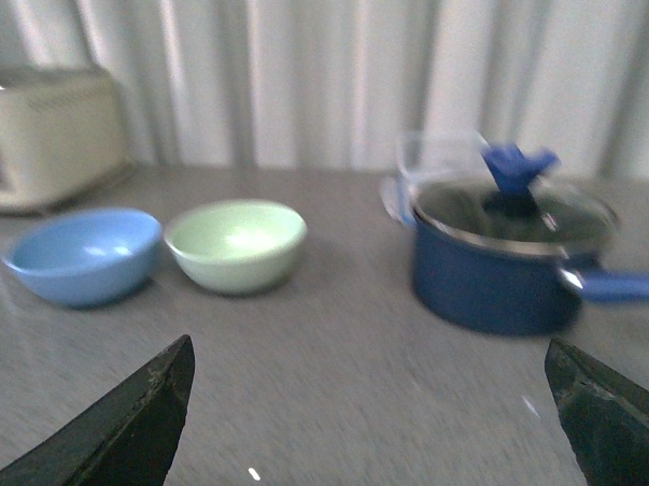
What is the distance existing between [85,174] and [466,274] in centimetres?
59.5

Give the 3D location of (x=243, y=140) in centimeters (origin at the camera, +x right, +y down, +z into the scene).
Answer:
(-15.2, -19.3, 80.9)

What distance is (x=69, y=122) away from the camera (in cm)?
61.6

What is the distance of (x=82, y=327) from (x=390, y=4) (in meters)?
0.592

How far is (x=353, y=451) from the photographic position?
260 millimetres

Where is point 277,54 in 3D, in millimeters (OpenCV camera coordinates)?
(-77, -307, 699)

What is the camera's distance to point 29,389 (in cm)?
31.2

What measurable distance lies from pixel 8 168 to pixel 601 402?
682mm

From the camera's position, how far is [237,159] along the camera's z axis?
814mm

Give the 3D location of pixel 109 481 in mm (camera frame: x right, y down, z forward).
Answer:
(-35, 38, 68)

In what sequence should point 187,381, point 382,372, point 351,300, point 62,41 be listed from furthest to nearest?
point 62,41 → point 351,300 → point 382,372 → point 187,381

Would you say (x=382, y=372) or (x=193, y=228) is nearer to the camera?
(x=382, y=372)

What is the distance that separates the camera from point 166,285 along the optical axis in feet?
1.429

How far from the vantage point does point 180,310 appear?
397 mm

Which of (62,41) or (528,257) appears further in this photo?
(62,41)

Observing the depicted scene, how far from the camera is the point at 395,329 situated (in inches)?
14.46

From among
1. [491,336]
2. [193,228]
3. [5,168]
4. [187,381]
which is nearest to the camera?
[187,381]

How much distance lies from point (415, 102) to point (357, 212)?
0.252 metres

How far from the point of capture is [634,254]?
19.26 inches

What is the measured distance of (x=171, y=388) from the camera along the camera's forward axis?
0.086 m

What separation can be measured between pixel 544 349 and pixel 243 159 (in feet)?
2.083

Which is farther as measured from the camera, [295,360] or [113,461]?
[295,360]

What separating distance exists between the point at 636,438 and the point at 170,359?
0.289 feet
